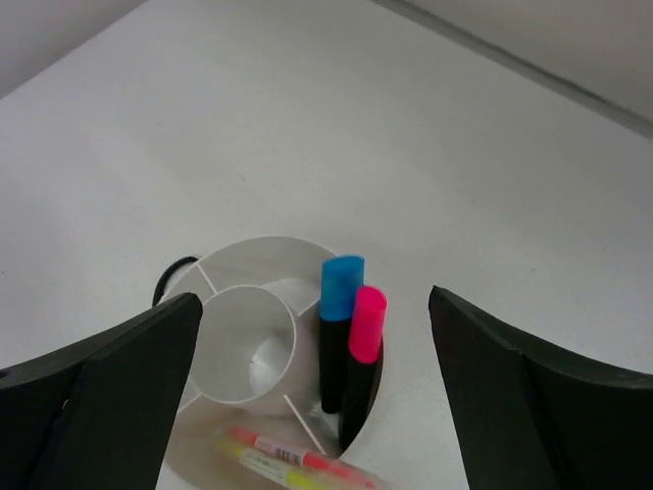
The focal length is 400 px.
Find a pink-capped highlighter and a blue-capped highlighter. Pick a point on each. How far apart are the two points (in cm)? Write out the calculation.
Pink-capped highlighter: pixel (365, 337), depth ~ 20.5 cm
Blue-capped highlighter: pixel (343, 271), depth ~ 21.9 cm
Gap in the image plane ~ 3.5 cm
Depth gap = 21.9 - 20.5 = 1.4 cm
Total distance = sqrt(gap in the image plane**2 + depth gap**2) = sqrt(3.5**2 + 1.4**2) = 3.8 cm
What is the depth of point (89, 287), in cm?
38.6
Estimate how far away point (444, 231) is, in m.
0.34
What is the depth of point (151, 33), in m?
0.56
